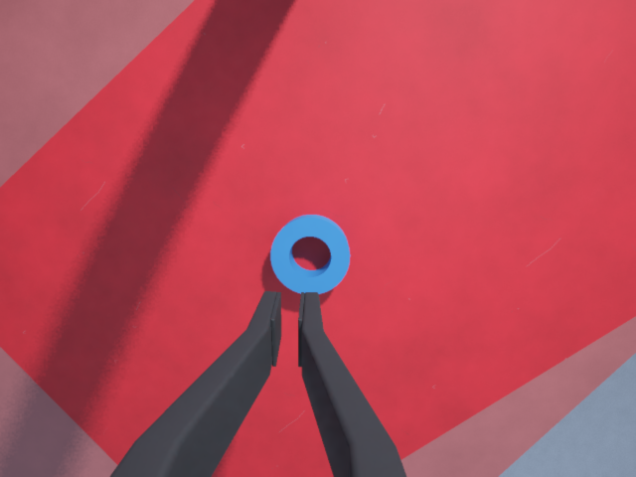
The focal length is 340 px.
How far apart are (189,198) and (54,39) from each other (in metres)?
0.151

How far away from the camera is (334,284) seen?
260 mm

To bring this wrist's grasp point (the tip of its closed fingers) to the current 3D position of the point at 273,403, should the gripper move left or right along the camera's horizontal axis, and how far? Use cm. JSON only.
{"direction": "left", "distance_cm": 2.8}

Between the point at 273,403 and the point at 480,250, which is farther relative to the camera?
the point at 273,403

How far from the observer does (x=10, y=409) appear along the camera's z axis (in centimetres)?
31.6

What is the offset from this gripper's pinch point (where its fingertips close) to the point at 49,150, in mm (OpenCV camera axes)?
(-201, -104, 116)

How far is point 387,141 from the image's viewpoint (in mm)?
256

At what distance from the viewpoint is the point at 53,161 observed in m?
0.270

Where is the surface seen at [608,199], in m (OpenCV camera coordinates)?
(0.222, -0.030, 0.258)

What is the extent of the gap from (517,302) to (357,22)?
0.249m

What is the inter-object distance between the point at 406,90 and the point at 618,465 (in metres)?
1.491

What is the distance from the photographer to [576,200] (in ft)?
0.849

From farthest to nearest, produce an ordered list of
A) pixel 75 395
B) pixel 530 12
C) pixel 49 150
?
1. pixel 75 395
2. pixel 49 150
3. pixel 530 12

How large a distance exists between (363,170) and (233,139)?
0.103 metres

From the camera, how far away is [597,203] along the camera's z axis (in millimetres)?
259

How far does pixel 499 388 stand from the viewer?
291mm

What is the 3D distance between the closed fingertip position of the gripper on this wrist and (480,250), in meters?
0.185

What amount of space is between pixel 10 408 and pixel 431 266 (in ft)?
1.328

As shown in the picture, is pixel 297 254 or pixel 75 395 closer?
pixel 297 254

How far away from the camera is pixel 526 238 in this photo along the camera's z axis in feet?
0.873

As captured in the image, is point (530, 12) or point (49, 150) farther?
point (49, 150)

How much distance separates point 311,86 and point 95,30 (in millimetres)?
165

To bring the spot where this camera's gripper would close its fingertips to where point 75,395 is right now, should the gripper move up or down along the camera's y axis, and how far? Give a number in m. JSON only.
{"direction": "down", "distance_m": 0.109}

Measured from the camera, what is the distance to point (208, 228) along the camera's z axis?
0.275 meters

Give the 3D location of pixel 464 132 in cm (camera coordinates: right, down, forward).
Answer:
(11.0, -7.9, 25.3)

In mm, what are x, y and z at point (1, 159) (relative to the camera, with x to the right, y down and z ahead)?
(-254, -63, 272)

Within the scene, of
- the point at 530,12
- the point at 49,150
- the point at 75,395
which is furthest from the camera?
the point at 75,395
